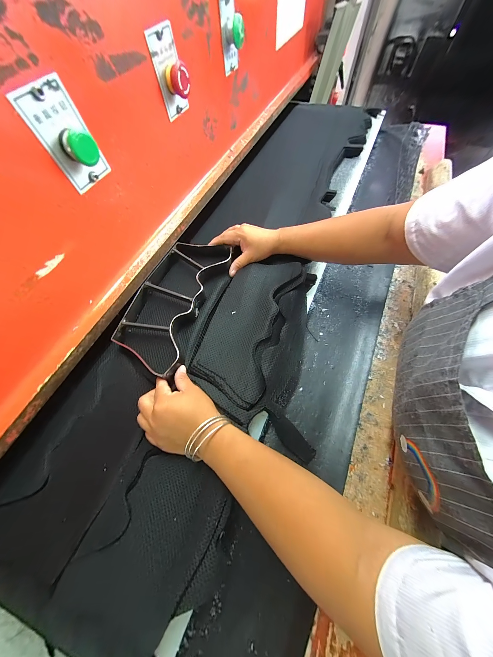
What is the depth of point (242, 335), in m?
0.366
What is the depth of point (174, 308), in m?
0.378
